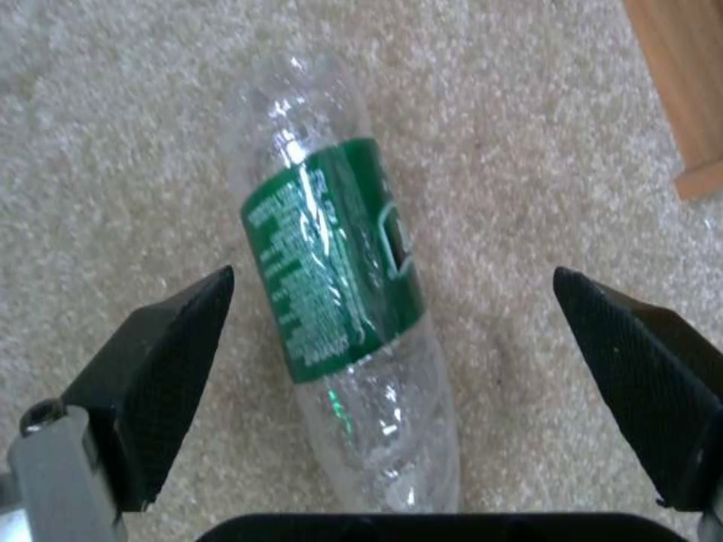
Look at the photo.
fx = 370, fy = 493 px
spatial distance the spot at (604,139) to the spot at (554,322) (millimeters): 94
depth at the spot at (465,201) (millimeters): 196
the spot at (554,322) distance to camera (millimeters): 203
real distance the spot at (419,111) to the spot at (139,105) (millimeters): 135
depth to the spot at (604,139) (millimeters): 221
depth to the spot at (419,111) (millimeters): 194
